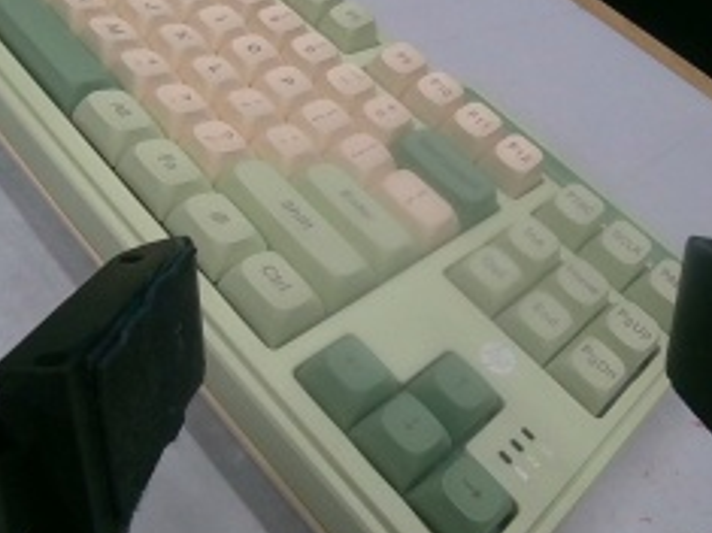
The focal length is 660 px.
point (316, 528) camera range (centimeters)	15.1
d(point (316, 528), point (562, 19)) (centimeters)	37.5
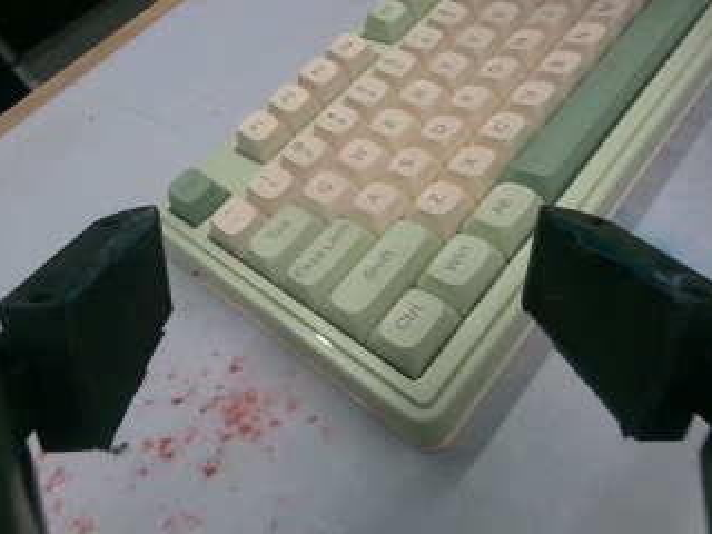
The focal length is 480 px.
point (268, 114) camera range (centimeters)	19.6
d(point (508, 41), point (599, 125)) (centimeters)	5.8
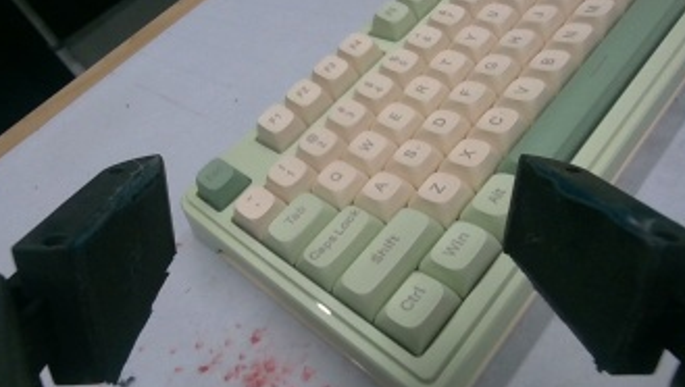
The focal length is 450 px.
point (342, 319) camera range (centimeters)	14.7
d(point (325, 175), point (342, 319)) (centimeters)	5.9
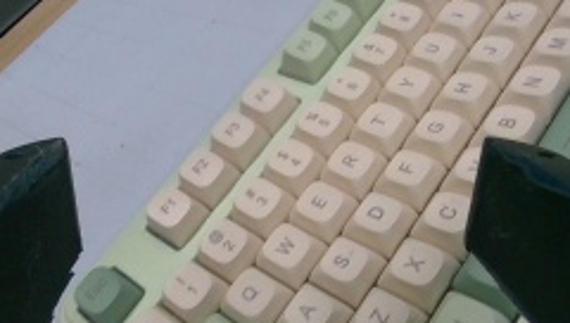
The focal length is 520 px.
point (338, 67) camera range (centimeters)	21.2
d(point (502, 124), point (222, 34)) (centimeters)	18.7
